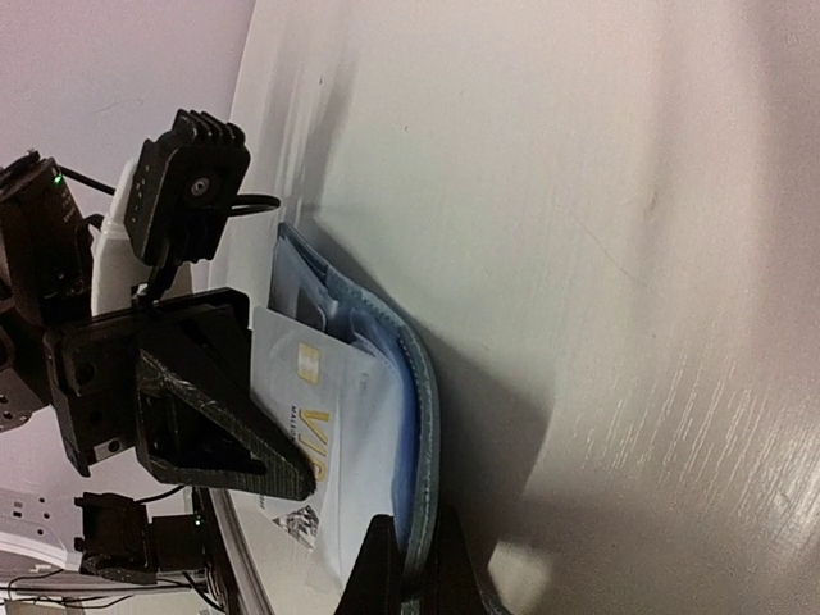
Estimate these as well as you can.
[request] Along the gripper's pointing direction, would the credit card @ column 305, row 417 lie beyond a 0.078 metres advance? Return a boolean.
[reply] false
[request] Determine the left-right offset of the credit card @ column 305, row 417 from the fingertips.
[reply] left: 2.8 centimetres
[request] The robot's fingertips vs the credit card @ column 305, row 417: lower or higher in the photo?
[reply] lower
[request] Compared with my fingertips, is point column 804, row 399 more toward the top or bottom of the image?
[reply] top
